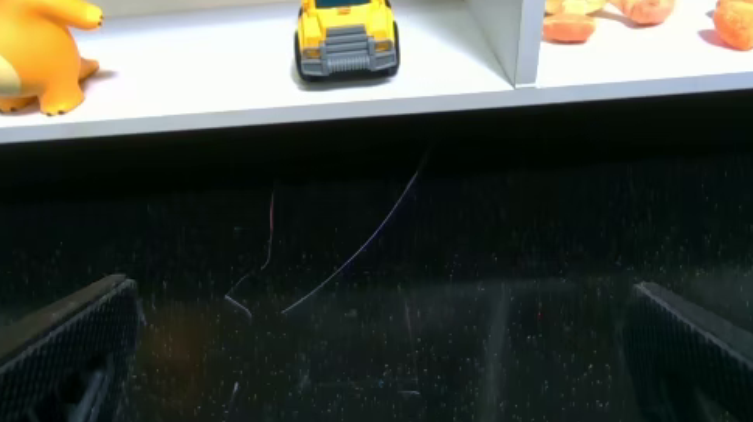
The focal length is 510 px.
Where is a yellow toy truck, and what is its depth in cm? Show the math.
Pixel: (348, 27)
Edges: (302, 10), (391, 5)
Apparent span = √((391 − 302)² + (10 − 5)²) = 89 px
Real span ≈ 4.9 cm
Distance from the camera = focal length × real span / apparent span = 510 × 4.9 / 89 = 28.1 cm
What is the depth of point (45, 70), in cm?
29.6
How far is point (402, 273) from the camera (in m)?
0.307
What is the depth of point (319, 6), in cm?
27.3
